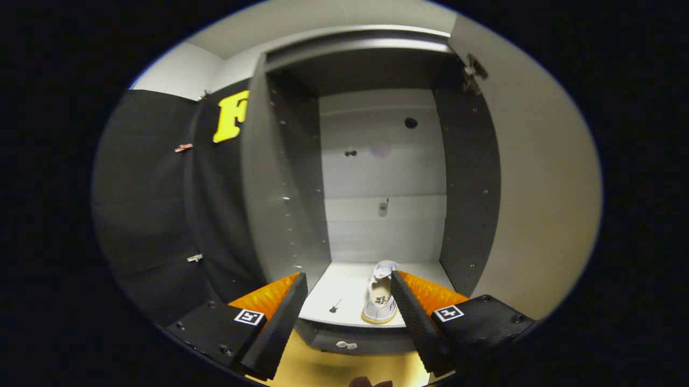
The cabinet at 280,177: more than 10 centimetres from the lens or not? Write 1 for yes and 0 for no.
1

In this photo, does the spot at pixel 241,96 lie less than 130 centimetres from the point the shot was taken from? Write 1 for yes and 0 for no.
1

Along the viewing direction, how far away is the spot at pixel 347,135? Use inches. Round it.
18 inches

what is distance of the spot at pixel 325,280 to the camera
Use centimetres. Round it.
40 centimetres

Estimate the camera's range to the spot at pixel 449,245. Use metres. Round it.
0.40 metres

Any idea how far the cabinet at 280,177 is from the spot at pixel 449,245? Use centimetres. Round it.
44 centimetres

